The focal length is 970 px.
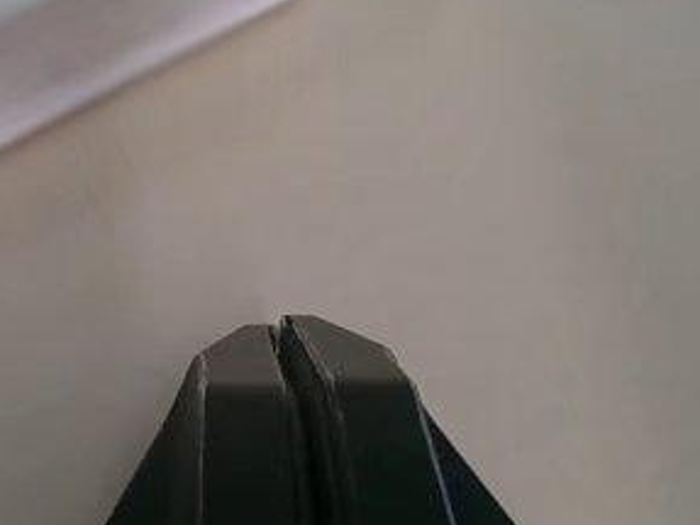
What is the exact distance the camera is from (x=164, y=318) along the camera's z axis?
4.07 inches

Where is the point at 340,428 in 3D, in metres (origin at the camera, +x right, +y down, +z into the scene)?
(-0.001, 0.012, 0.068)

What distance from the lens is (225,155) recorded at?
0.113 meters

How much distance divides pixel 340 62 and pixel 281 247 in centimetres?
2.7

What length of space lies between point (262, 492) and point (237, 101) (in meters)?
0.064

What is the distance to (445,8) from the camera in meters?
0.129

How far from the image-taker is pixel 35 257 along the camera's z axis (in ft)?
0.338

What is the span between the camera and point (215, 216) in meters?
0.110

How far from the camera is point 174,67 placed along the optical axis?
11.6 cm

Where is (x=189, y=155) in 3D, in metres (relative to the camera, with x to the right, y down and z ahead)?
(-0.019, -0.013, 0.112)

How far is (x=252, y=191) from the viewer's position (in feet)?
0.369

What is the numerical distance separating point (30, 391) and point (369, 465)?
0.047 metres

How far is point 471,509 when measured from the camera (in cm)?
6.7

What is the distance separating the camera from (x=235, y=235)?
0.110m

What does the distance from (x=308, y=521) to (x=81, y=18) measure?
61mm

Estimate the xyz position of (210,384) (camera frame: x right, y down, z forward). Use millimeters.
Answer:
(-11, 9, 73)
